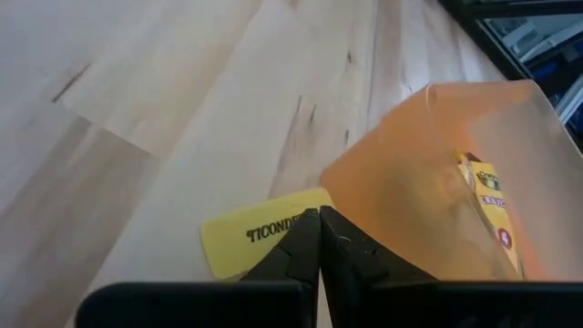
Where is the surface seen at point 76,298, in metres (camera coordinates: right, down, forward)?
(-0.060, 0.036, 0.081)

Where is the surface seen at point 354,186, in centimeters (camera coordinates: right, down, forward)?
(2.8, 0.9, 13.3)

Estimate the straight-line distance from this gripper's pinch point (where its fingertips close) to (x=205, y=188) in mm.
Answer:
46

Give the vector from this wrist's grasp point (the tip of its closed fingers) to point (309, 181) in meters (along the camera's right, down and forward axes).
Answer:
(-0.002, -0.012, 0.040)

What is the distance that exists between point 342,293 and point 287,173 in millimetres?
76

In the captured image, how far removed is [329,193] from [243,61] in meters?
0.082

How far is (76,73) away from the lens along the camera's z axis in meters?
0.103

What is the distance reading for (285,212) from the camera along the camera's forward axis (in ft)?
0.427

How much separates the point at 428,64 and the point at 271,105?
0.244 m

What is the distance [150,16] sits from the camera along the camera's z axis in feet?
0.429

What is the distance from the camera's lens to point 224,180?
0.399ft

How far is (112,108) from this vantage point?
106mm

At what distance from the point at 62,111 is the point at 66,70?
0.017 m

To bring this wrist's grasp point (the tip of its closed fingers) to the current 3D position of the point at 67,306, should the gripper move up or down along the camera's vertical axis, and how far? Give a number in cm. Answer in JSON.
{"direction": "down", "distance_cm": 1.9}

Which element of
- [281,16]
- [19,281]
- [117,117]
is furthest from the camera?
[281,16]

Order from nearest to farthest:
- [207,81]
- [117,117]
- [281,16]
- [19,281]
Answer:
[19,281]
[117,117]
[207,81]
[281,16]

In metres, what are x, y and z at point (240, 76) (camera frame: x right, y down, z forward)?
(-0.027, -0.046, 0.149)

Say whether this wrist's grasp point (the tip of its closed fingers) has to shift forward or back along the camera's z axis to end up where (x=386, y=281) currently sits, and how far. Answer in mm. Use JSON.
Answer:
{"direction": "back", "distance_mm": 53}

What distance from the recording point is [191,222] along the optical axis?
0.352 ft

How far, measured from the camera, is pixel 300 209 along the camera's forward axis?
0.134 meters

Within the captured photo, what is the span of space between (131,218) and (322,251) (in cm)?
6.3

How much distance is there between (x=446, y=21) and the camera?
1.460 feet

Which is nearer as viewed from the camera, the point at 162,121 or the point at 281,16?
the point at 162,121

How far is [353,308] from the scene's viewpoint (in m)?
0.065

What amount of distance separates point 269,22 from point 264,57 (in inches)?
1.24

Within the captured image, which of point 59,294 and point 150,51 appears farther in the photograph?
point 150,51

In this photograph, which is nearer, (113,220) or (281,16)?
(113,220)
